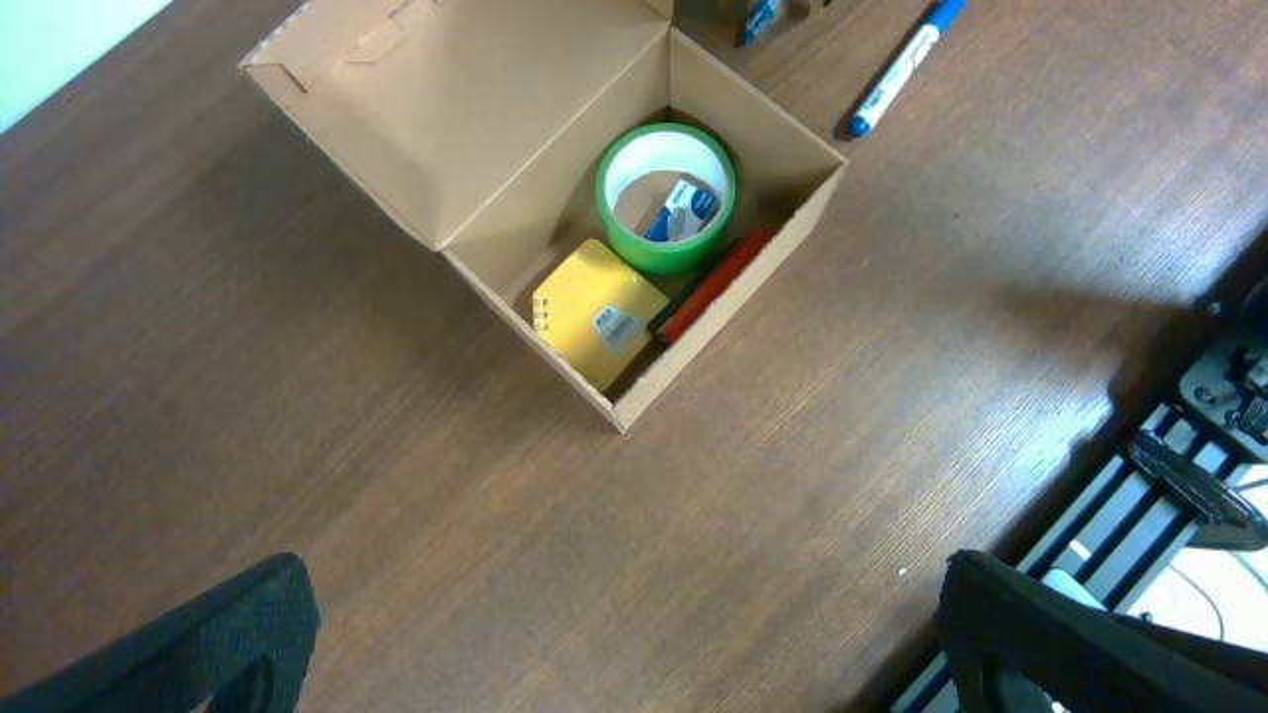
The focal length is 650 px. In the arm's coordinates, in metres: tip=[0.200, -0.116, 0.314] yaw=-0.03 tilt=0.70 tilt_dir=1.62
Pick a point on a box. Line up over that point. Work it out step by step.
Box: at (464, 100)
Where the gripper would land: (665, 530)
Error right in the image ~ -0.115 m
Error up in the image ~ 0.243 m
Image right, in the arm's axes = (cos(yaw), sin(yaw)) = (cos(-0.03), sin(-0.03)) = (1.000, -0.030)
Image up, in the arm's axes = (-sin(yaw), cos(yaw)) = (0.030, 1.000)
Move = error right * image right + error up * image up = -0.115 * (1.000, -0.030) + 0.243 * (0.030, 1.000) = (-0.108, 0.246) m
Target = tip + move = (0.200, -0.116) + (-0.108, 0.246) = (0.092, 0.130) m
Length of the move = sqrt((-0.108)**2 + 0.246**2) = 0.269 m
Lined up already (within 0.02 m)? 0.269 >= 0.02, so no
